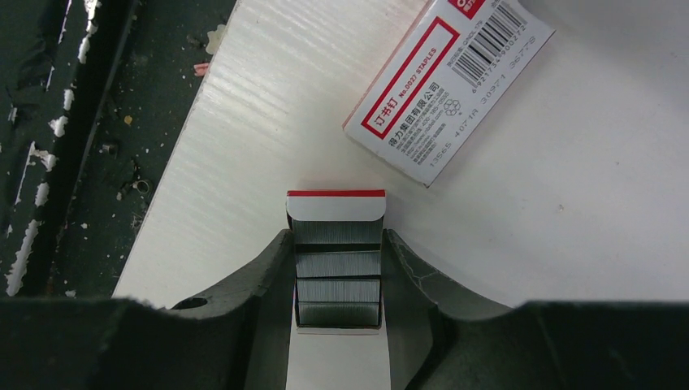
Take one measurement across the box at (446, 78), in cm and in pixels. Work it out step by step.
Actual size ≈ 3.9 cm
Edges: (400, 43), (488, 111)
Size in pixels = √((488 − 400)² + (111 − 43)²) = 111 px
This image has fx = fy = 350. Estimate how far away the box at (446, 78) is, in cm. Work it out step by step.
Depth = focal length × actual size ÷ size in pixels = 350 × 3.9 ÷ 111 = 12.3 cm
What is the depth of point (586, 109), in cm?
13.2
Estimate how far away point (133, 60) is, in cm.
14.7
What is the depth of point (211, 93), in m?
0.14
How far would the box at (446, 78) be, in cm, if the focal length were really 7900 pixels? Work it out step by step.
Depth = focal length × actual size ÷ size in pixels = 7900 × 3.9 ÷ 111 = 277.6 cm
